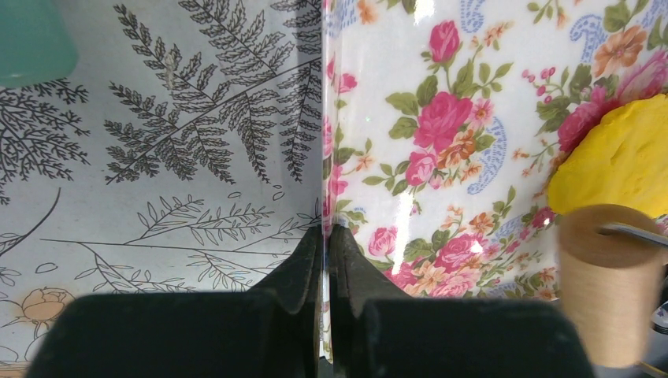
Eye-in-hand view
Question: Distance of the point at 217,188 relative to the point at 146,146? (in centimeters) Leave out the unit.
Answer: 2.8

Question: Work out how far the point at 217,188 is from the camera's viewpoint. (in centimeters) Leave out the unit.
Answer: 12.5

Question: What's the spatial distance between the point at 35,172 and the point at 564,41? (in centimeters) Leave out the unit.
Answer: 19.2

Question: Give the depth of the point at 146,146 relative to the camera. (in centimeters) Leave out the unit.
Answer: 10.9

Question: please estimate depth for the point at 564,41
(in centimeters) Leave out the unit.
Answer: 13.2

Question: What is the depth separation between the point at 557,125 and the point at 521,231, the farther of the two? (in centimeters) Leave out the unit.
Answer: 3.9

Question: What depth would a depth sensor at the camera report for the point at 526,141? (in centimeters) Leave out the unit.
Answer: 15.7

